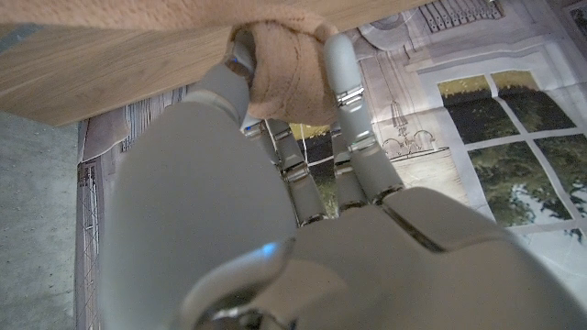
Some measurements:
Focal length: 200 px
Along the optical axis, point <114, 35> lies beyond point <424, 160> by 9.9 cm.
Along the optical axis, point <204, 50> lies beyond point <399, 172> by 15.4 cm.
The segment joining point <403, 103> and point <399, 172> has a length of 12.7 cm.
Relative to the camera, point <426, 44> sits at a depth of 41.9 cm.
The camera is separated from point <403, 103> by 38.2 cm.
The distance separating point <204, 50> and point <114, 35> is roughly 18.2 cm.
